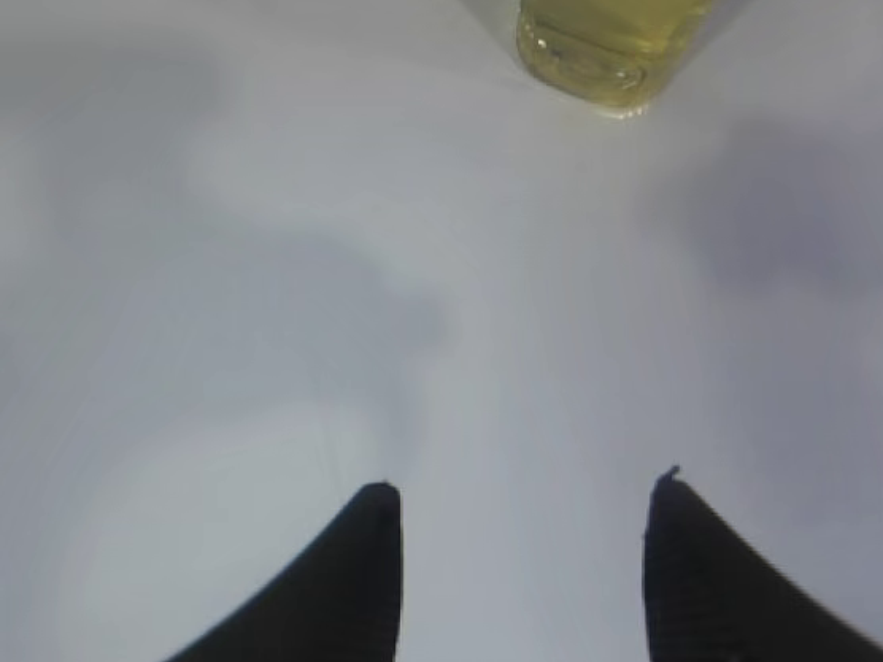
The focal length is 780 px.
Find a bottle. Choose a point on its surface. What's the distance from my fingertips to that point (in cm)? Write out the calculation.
Where the fingertips would meet: at (523, 535), depth ≈ 12.0 cm
Bottle: at (601, 37), depth ≈ 27.6 cm
Forward = object depth - fingertip depth = 27.6 - 12.0 = 15.6 cm
Right of the fingertips ≈ 3.0 cm
Down from the fingertips ≈ -13.5 cm
Distance = sqrt(forward^2 + right^2 + down^2) = sqrt(15.6^2 + 3.0^2 + (-13.5)^2) = 20.8 cm
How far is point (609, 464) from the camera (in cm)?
29.6
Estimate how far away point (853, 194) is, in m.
0.31
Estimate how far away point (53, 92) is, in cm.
29.8
